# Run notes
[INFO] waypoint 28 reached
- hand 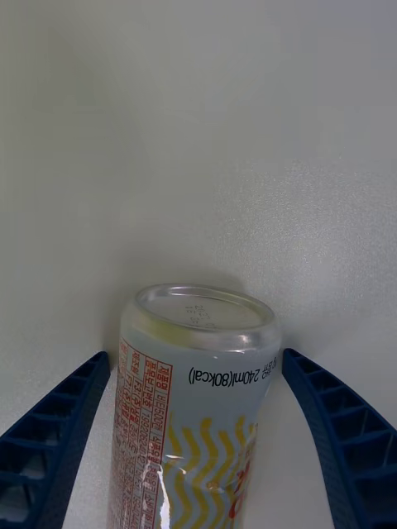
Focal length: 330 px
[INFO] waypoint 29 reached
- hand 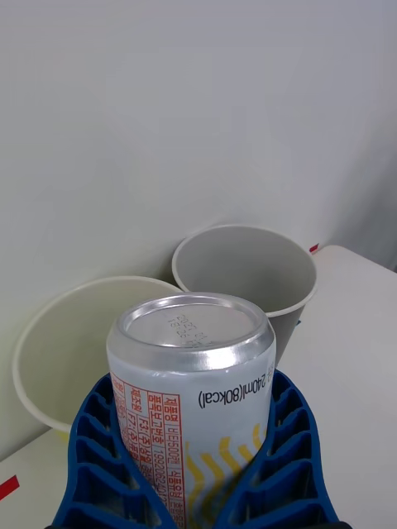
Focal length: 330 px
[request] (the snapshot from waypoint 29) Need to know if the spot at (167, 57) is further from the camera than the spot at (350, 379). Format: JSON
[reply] {"estimate": false}
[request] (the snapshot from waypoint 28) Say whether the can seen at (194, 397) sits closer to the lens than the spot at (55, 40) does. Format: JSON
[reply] {"estimate": true}
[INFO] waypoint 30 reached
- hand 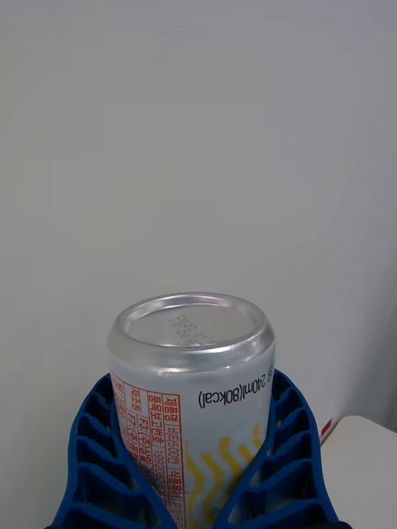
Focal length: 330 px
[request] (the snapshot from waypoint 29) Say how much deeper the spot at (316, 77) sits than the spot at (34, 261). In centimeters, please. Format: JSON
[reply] {"estimate_cm": 16.2}
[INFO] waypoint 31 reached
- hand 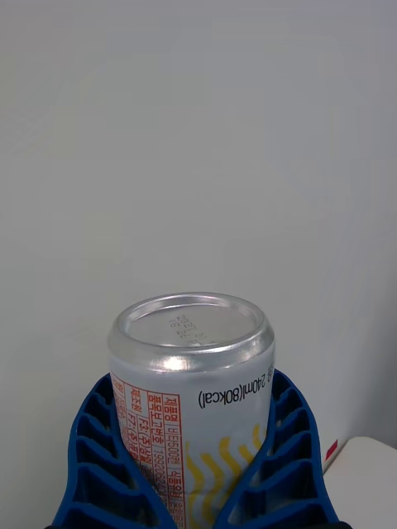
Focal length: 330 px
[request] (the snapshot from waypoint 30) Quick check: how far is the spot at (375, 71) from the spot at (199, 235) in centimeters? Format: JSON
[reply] {"estimate_cm": 34.2}
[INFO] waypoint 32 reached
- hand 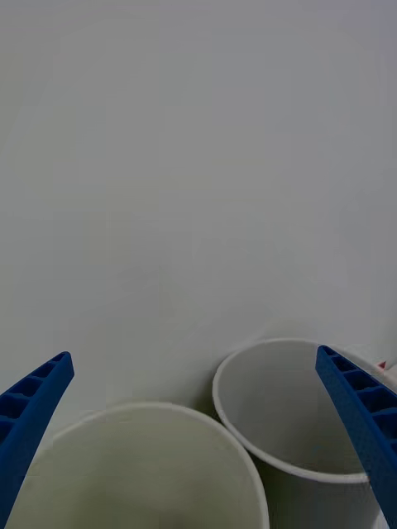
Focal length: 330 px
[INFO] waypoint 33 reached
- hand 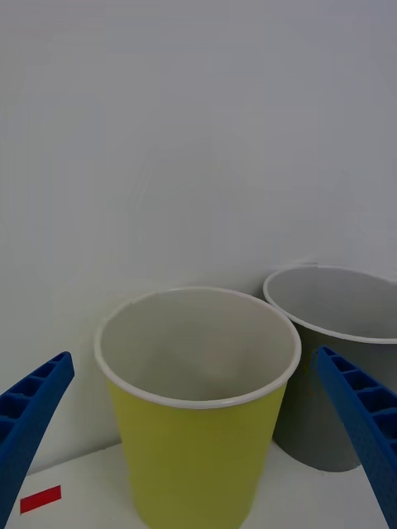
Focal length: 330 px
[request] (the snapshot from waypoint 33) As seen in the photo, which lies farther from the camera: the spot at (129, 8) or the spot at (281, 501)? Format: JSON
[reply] {"estimate": "spot at (281, 501)"}
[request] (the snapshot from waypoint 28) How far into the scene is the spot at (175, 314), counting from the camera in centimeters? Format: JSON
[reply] {"estimate_cm": 10.0}
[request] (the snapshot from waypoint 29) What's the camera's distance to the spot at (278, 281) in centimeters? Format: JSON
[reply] {"estimate_cm": 52.2}
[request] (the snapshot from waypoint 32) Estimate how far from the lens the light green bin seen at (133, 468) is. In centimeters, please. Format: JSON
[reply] {"estimate_cm": 33.9}
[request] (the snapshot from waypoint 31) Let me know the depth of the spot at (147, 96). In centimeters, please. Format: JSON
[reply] {"estimate_cm": 20.1}
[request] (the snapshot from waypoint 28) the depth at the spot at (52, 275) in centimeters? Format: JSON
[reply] {"estimate_cm": 13.3}
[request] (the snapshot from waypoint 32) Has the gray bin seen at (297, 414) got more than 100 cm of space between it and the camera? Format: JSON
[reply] {"estimate": false}
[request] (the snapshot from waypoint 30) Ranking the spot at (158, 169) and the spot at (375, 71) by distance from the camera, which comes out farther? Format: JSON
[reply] {"estimate": "spot at (375, 71)"}
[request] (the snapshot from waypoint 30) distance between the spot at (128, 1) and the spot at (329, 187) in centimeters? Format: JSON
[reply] {"estimate_cm": 29.6}
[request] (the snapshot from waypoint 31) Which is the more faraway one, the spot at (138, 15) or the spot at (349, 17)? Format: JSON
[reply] {"estimate": "spot at (349, 17)"}
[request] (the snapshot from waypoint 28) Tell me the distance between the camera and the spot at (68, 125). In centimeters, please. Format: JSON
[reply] {"estimate_cm": 12.3}
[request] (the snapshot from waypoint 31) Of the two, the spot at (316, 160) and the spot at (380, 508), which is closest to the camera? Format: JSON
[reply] {"estimate": "spot at (316, 160)"}
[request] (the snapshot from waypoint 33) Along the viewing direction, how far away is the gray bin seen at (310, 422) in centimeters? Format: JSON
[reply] {"estimate_cm": 41.9}
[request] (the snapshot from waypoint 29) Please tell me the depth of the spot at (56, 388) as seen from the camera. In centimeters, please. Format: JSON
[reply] {"estimate_cm": 39.9}
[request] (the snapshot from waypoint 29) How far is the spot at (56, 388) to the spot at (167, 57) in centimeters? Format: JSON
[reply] {"estimate_cm": 40.8}
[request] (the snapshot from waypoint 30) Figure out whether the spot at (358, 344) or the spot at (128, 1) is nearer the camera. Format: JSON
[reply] {"estimate": "spot at (128, 1)"}
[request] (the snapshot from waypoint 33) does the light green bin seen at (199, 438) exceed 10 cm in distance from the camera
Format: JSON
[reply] {"estimate": true}
